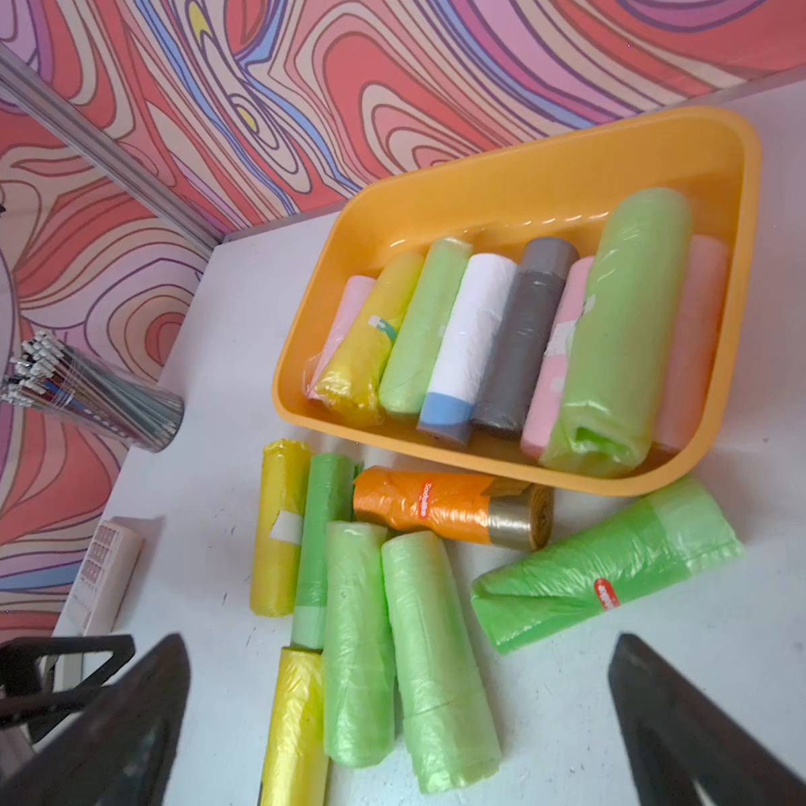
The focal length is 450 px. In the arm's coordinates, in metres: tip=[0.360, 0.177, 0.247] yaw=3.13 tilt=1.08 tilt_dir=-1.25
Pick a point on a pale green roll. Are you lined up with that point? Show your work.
Pale green roll: at (620, 328)
Where the gripper would land if it went straight down: (600, 678)
Error right in the picture ≈ 0.058 m
Error up in the picture ≈ 0.156 m
Picture right, in the arm's axes = (cos(yaw), sin(yaw)) = (cos(3.13), sin(3.13)) = (-1.000, 0.012)
Picture up, in the arm's axes = (-sin(yaw), cos(yaw)) = (-0.012, -1.000)
Move = error right × picture right + error up × picture up = 0.058 × (-1.000, 0.012) + 0.156 × (-0.012, -1.000) = (-0.060, -0.155) m
New position = tip + move = (0.360, 0.177) + (-0.060, -0.155) = (0.300, 0.022) m
Length of the move = √((-0.060)² + (-0.155)²) = 0.166 m
Lined up (within 0.02 m)? 0.166 ≥ 0.02, so no
